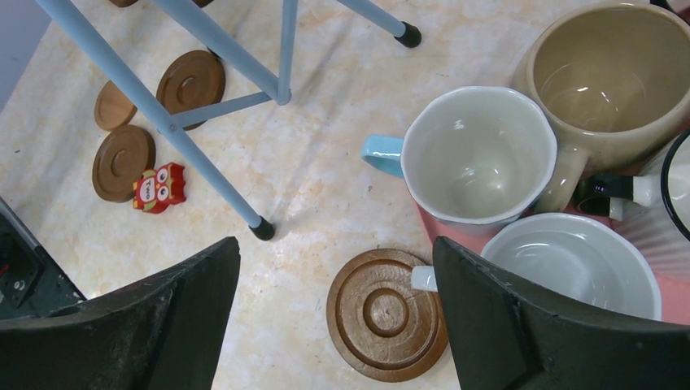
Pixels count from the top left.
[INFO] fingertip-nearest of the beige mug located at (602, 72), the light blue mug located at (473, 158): light blue mug
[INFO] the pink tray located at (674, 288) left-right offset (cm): 23 right
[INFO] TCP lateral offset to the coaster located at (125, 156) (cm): 30 left
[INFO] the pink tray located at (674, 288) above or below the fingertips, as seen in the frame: below
